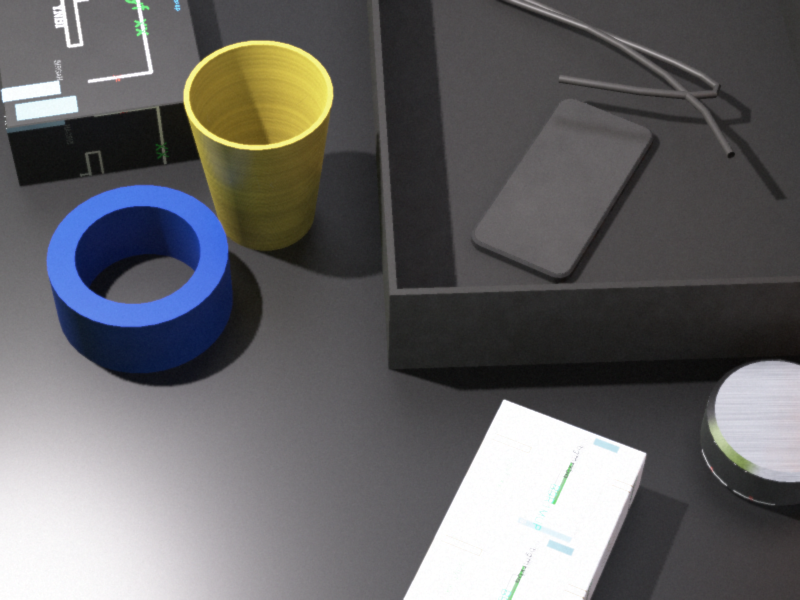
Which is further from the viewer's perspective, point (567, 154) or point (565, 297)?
point (567, 154)

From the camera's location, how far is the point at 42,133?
1.149 metres

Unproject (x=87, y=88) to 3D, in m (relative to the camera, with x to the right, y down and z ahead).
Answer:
(-0.201, -0.136, 1.159)

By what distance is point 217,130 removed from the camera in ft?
3.735

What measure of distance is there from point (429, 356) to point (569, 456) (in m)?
0.118

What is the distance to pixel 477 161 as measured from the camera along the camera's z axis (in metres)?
1.199

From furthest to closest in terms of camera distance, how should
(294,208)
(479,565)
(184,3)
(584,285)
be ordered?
1. (184,3)
2. (294,208)
3. (584,285)
4. (479,565)

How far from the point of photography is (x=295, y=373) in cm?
109.8

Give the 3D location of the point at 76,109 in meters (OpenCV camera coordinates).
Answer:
(-0.206, -0.121, 1.148)

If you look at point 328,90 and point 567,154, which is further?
point 567,154

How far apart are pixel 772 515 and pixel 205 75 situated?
0.429 m

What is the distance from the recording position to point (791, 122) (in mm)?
1225

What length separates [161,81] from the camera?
1.164 metres

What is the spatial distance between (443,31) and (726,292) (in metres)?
0.326

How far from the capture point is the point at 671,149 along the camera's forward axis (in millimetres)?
1208

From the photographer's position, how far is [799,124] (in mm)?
1224

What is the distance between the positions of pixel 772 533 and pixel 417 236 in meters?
0.295
